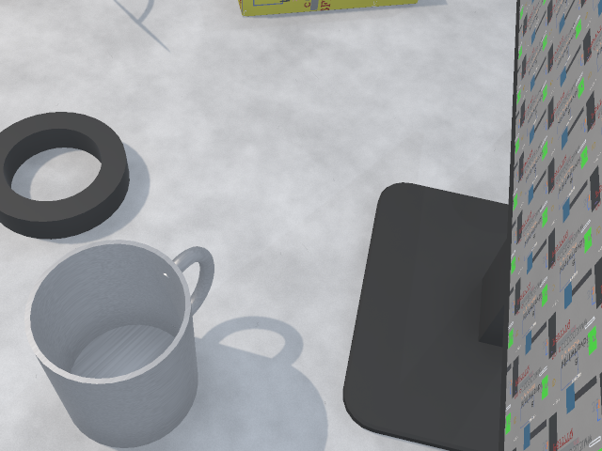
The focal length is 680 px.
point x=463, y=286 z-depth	0.525 m
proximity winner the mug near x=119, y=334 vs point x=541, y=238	point x=541, y=238
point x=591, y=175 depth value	0.317 m
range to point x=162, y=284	0.428 m
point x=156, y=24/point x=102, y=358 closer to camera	point x=102, y=358
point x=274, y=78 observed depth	0.654 m
